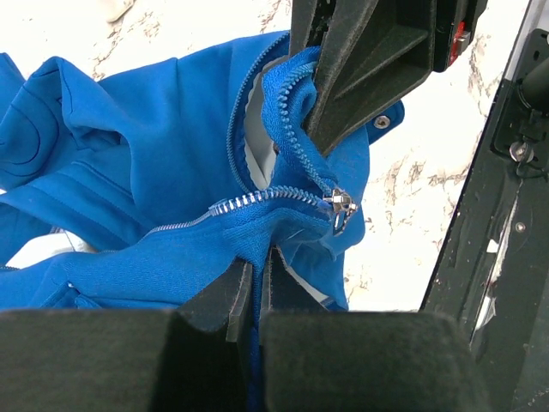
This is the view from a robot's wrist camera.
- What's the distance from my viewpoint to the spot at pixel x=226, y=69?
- 32.1 centimetres or so.
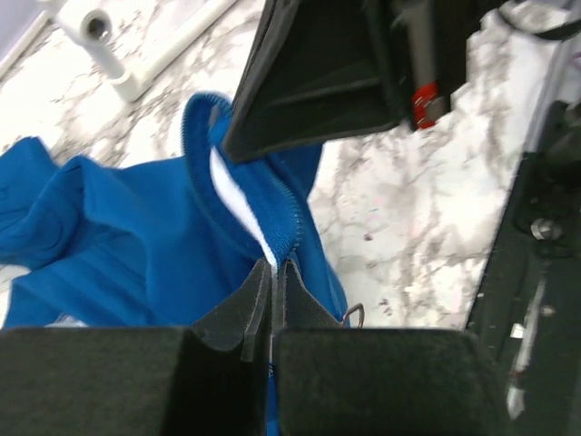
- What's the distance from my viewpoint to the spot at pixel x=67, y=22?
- 34.6 centimetres or so.
